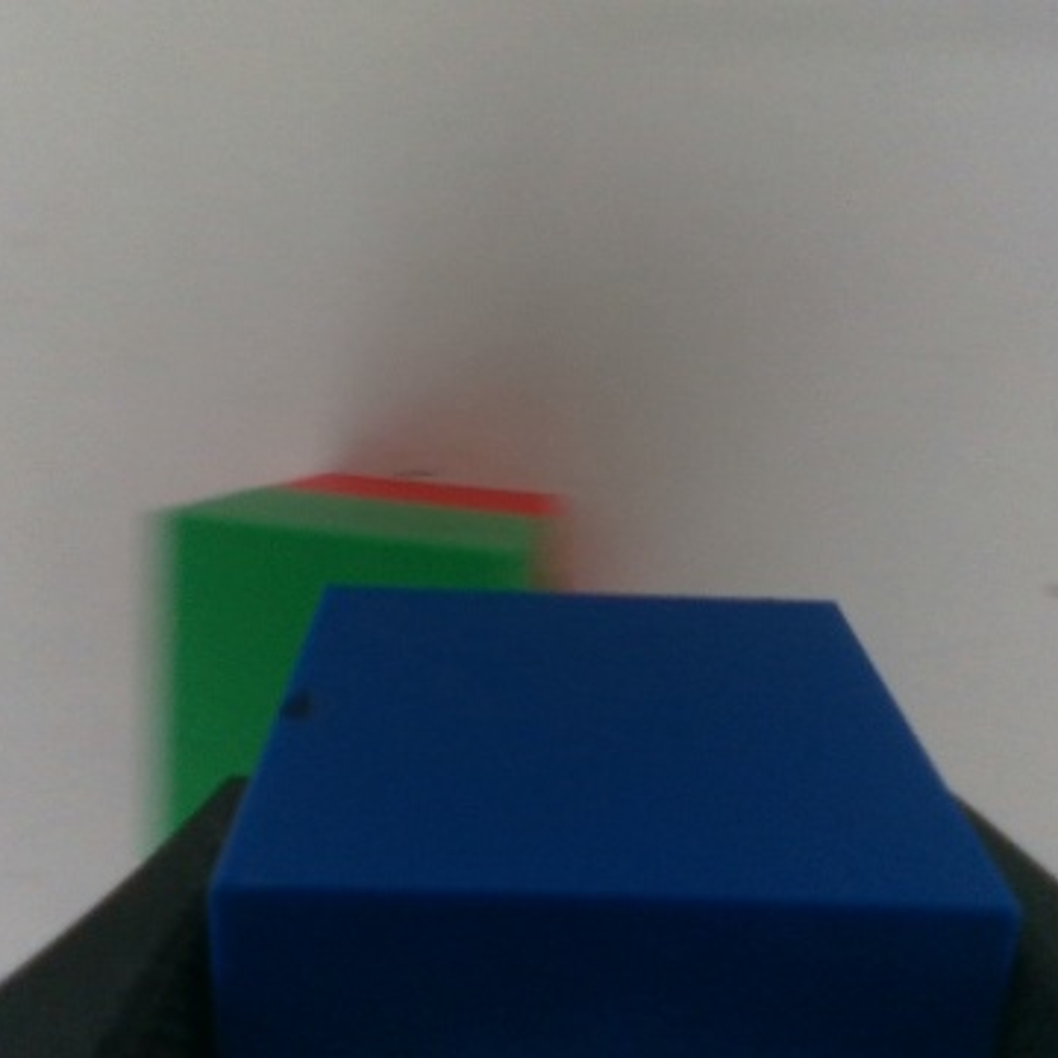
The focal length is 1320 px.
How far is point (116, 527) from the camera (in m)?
0.29
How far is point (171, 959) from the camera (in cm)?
8.8
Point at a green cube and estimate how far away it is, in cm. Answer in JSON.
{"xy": [268, 601], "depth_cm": 17.8}
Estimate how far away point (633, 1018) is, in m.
0.09
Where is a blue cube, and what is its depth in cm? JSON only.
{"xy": [609, 809], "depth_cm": 10.0}
